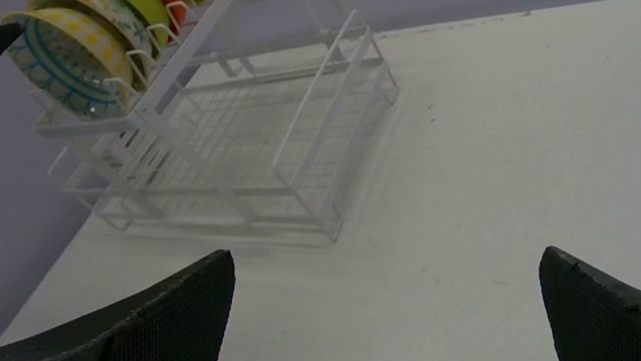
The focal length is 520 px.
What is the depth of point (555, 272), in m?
0.136
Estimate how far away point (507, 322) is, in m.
0.453
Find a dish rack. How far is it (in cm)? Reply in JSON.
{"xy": [240, 138], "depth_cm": 79.5}
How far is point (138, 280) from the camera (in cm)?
68.4
